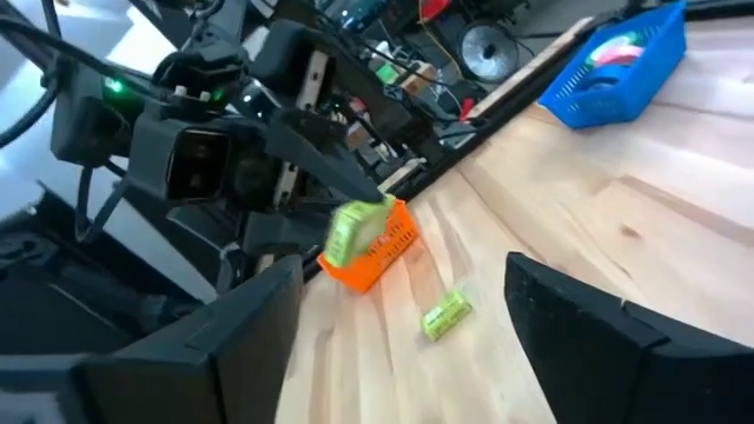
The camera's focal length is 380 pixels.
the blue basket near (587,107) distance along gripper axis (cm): 36.5
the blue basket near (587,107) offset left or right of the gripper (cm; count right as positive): 23.9
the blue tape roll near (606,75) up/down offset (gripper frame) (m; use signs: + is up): 0.048
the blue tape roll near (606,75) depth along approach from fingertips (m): 0.350
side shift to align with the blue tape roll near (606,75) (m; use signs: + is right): 0.245
